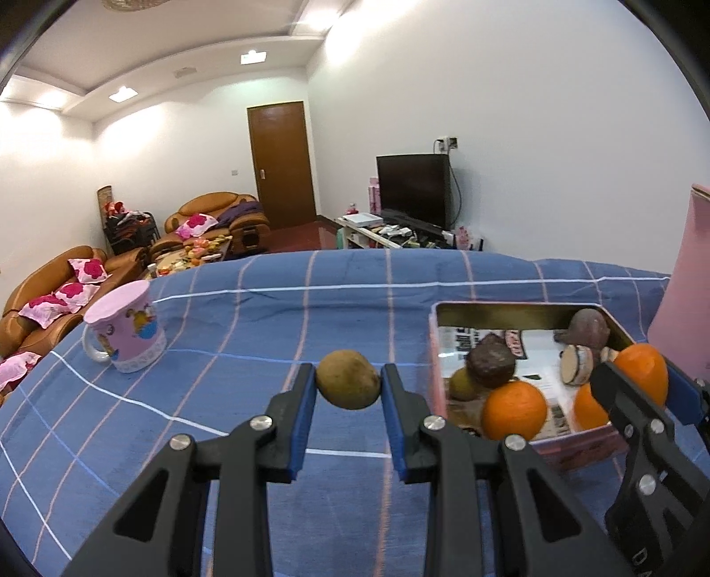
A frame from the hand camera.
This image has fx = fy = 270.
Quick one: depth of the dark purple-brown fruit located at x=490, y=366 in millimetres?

162

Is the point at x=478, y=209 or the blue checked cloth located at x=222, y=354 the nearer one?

blue checked cloth located at x=222, y=354

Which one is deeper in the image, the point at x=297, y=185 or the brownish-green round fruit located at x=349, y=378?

point at x=297, y=185

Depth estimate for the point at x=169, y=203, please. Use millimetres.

3328

